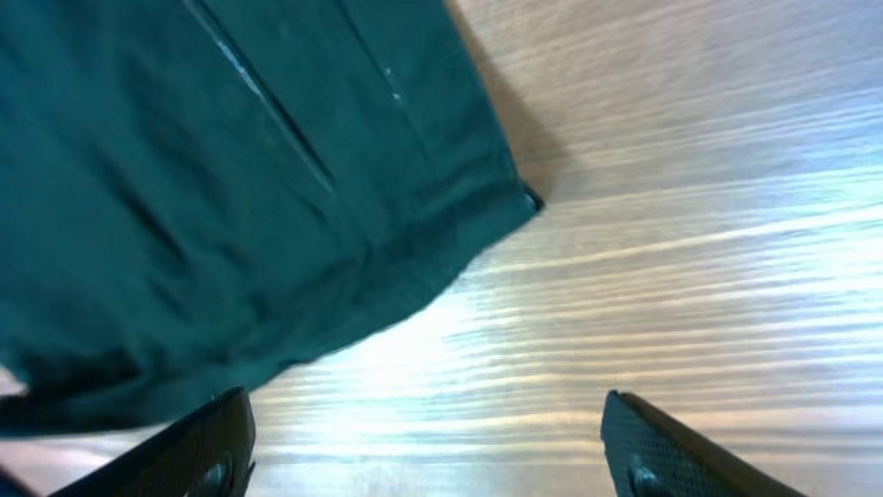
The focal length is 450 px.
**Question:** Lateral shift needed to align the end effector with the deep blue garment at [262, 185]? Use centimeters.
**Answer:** 9.4 cm to the left

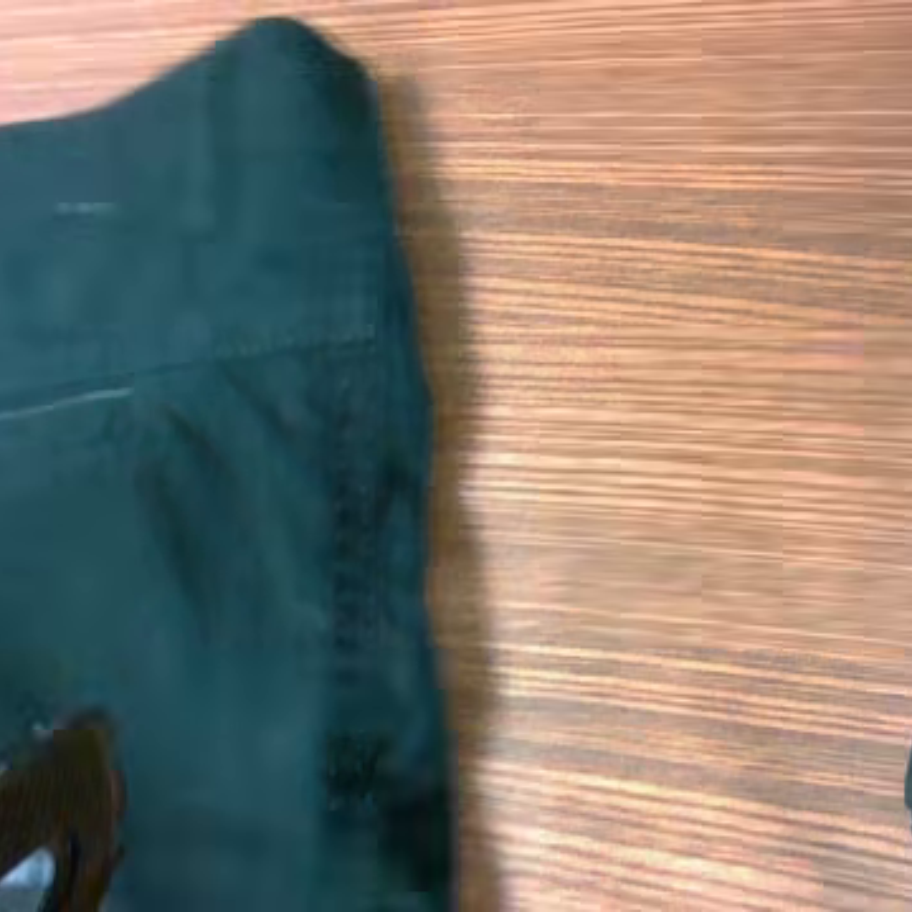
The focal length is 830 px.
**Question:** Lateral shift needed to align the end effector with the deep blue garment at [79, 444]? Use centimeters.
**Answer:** 12.2 cm to the left

